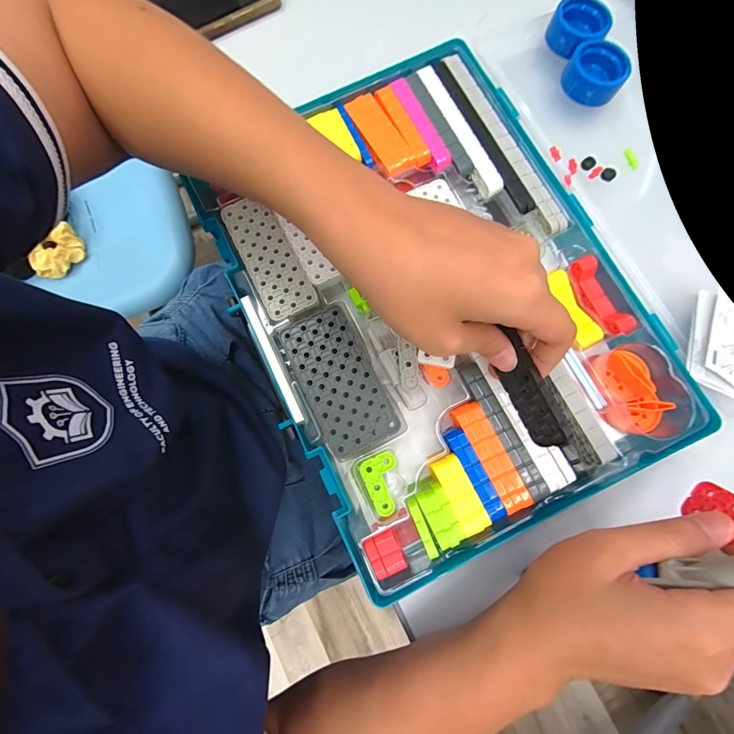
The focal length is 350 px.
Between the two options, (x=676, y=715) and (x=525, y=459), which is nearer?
(x=525, y=459)

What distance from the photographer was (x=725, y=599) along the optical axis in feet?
0.500

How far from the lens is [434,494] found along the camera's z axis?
0.752 ft

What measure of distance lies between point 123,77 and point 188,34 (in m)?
0.042

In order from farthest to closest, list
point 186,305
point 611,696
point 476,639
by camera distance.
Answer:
1. point 611,696
2. point 186,305
3. point 476,639

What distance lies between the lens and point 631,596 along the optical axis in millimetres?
165

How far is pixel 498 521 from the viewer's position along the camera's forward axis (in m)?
0.225

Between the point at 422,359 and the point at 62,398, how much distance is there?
0.207m

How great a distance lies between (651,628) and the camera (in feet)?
0.514

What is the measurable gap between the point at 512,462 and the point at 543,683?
0.375 feet

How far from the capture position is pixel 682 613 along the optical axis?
15.3 cm

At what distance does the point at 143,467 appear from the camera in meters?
0.190

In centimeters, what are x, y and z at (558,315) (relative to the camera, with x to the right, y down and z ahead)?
(9.0, -2.4, 16.2)

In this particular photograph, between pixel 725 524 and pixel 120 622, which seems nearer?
pixel 120 622

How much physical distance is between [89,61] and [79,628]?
26.2 cm

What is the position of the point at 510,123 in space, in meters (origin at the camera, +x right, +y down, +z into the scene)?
(0.113, -0.191, 0.270)

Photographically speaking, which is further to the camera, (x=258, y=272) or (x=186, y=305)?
(x=186, y=305)

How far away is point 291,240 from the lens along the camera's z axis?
262 millimetres

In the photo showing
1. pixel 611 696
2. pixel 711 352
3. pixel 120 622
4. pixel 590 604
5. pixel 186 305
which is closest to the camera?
pixel 120 622

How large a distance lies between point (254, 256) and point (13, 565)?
0.211 metres

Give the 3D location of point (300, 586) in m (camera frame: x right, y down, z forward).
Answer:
(-0.077, 0.255, 0.403)

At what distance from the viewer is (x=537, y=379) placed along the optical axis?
20.1 centimetres

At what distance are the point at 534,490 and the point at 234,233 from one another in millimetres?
282
